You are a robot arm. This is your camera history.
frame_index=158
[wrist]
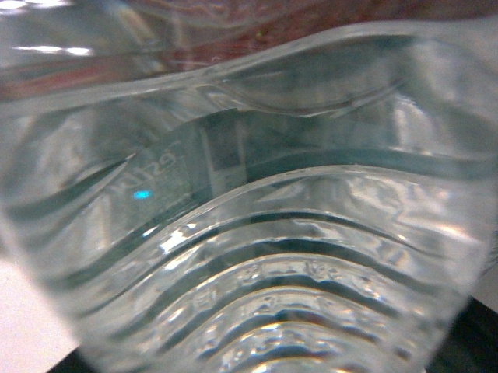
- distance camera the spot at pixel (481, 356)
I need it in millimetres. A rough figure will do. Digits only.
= 61
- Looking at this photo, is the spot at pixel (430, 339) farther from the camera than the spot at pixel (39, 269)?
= No.
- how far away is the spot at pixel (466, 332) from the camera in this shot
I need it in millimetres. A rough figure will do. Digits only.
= 65
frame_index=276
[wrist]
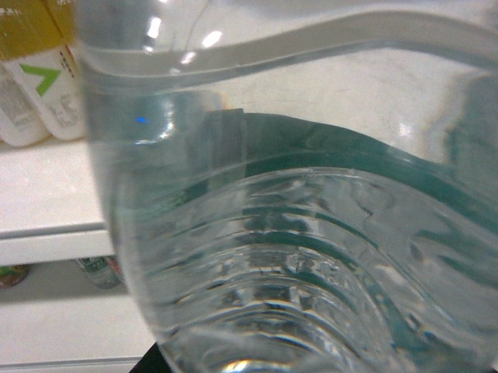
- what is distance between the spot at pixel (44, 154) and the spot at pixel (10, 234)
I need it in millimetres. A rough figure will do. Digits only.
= 126
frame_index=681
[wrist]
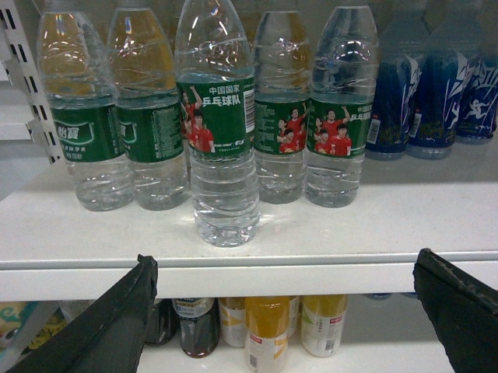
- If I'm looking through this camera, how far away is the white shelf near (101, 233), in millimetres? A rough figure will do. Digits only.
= 313
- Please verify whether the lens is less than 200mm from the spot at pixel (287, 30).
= No.
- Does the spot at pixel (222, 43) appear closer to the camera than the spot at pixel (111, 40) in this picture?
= Yes.
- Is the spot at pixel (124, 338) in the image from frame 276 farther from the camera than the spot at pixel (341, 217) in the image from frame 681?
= Yes.
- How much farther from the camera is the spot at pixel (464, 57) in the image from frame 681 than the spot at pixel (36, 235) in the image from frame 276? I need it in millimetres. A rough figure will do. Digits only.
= 127
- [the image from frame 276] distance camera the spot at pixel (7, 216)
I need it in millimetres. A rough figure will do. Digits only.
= 282
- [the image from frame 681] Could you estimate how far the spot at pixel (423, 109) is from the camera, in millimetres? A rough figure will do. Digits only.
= 443
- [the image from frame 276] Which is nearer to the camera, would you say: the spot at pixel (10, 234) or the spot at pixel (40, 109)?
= spot at pixel (10, 234)
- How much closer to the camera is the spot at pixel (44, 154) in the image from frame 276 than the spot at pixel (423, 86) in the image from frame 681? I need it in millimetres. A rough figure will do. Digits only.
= 70
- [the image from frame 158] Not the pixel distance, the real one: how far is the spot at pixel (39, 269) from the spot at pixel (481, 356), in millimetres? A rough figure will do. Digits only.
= 241
